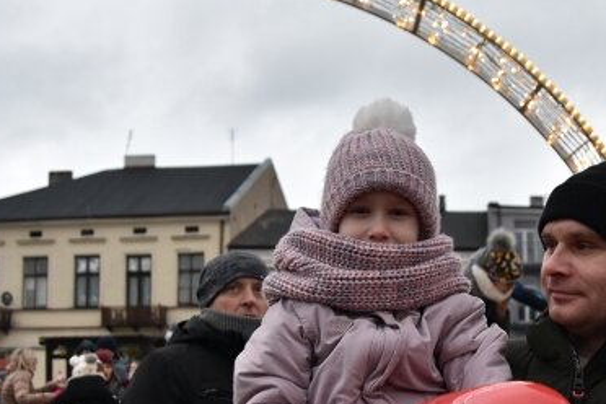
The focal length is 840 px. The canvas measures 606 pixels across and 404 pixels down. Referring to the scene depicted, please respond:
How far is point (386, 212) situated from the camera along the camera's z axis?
1.95 m

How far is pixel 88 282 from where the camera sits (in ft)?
138

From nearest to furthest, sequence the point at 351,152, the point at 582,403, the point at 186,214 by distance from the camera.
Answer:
the point at 582,403, the point at 351,152, the point at 186,214

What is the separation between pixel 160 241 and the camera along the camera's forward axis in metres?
40.8

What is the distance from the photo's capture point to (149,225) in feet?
135

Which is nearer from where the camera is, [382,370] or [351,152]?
[382,370]

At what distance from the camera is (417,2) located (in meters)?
5.88

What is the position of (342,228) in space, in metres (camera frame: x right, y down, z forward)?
(0.10, 0.06, 1.98)

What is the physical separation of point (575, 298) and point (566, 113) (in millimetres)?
4110

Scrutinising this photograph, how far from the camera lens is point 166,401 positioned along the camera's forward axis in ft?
9.21

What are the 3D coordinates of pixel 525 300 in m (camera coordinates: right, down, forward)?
(1.07, 0.48, 3.96)

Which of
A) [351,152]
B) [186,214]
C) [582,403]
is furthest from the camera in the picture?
[186,214]

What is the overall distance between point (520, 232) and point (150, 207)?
58.3 ft

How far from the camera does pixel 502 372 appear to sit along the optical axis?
168cm

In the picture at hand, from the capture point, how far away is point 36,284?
42491 mm

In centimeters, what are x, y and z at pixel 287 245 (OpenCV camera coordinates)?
(-3, 10, 197)

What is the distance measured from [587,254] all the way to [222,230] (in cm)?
3862

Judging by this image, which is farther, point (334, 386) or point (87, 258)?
point (87, 258)

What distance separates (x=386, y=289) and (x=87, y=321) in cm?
4127

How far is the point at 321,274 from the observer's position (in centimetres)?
181

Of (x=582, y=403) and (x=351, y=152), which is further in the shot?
(x=351, y=152)

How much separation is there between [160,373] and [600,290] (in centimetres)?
169

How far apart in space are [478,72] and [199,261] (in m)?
35.2
